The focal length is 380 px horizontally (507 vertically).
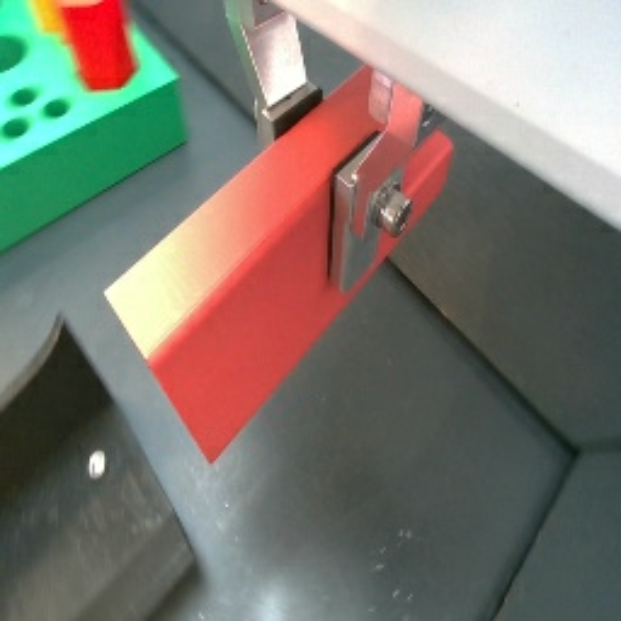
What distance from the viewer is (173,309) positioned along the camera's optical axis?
10.3cm

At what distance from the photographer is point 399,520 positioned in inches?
8.87

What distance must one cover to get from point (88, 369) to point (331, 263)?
156 millimetres

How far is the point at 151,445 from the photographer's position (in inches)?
9.37

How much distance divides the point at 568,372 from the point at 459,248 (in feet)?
0.30

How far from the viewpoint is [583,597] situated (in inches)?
7.26

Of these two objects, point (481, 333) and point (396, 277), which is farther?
point (396, 277)

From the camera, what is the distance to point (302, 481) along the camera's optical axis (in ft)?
0.76

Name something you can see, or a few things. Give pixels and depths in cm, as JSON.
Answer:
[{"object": "block", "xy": [246, 304], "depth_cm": 11.5}]

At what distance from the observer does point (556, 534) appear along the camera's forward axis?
0.21 metres

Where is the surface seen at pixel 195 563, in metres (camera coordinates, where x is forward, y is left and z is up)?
(0.210, 0.060, -0.107)

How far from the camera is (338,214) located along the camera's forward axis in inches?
4.96

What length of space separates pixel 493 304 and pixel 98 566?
27.2cm

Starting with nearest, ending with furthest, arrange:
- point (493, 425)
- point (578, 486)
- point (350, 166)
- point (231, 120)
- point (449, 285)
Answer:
point (350, 166), point (578, 486), point (493, 425), point (449, 285), point (231, 120)

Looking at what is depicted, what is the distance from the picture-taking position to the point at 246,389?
13.5 cm

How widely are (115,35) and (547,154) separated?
33.5cm

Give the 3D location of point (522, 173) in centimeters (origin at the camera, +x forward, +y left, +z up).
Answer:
(25.0, -14.6, 6.9)

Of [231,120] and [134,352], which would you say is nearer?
[134,352]
